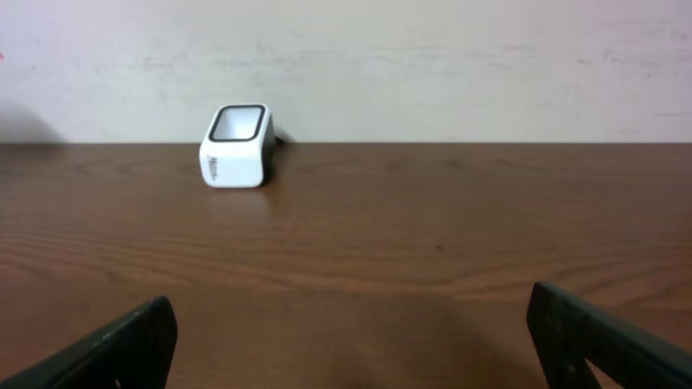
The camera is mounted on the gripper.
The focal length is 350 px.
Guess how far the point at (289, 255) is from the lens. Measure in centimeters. I'd estimate 37.1 cm.
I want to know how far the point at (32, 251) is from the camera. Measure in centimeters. Looks like 39.7 cm.
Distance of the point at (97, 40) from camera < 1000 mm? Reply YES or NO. YES.
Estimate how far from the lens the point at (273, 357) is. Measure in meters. Around 0.270 m.
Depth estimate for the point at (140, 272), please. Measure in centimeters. Estimated at 35.7 cm.
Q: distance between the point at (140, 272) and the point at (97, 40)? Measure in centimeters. 43.6 cm
